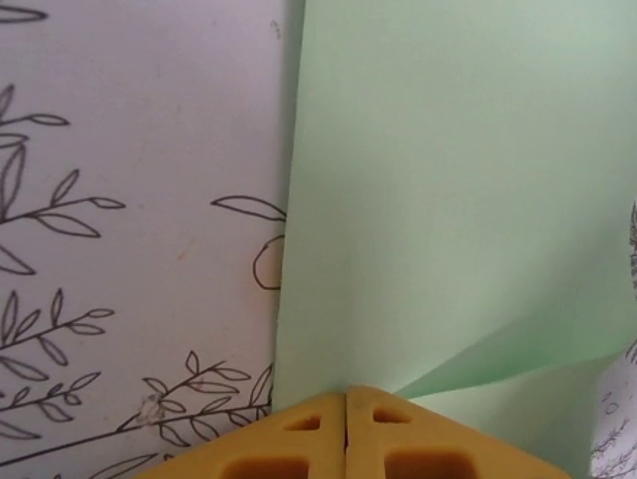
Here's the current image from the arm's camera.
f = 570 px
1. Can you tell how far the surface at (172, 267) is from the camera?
0.068 m
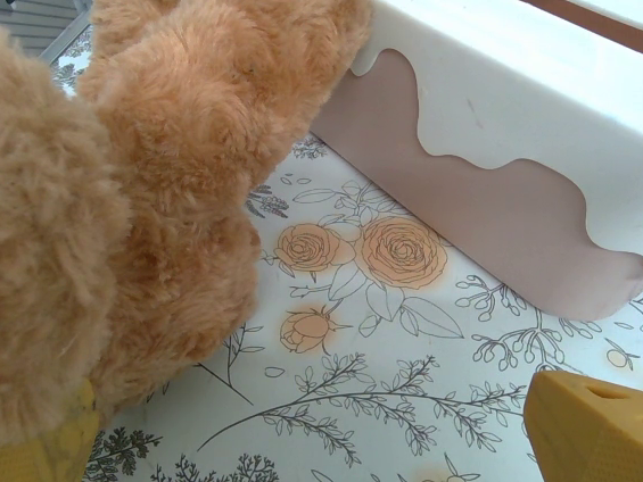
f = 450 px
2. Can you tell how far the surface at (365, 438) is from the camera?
0.151 m
